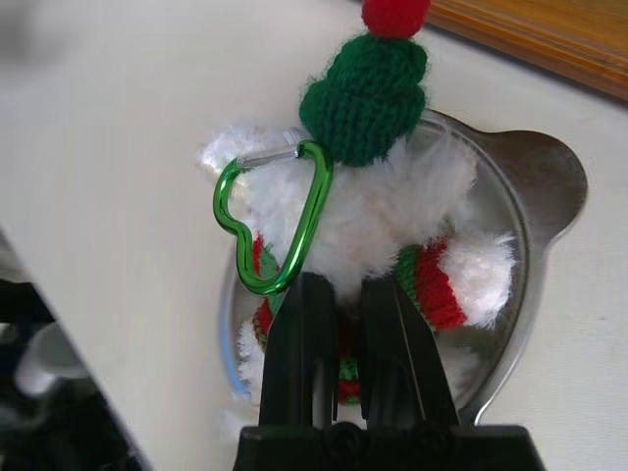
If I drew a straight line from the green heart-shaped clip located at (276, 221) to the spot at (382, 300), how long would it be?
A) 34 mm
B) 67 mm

A

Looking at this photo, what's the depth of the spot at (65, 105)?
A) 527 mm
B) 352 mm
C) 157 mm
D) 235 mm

B

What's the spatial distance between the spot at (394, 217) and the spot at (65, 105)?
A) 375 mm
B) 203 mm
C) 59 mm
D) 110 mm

A

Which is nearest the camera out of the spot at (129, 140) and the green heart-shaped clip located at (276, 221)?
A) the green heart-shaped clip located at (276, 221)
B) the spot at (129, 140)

A

